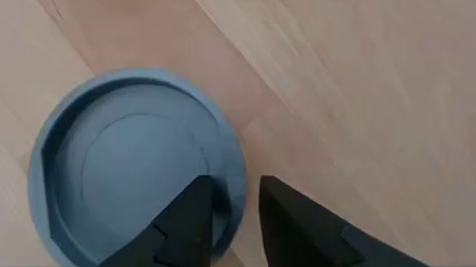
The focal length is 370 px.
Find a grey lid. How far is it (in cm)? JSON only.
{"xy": [136, 134], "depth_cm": 11.8}
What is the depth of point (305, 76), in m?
0.13
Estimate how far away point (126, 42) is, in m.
0.14
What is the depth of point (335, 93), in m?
0.13
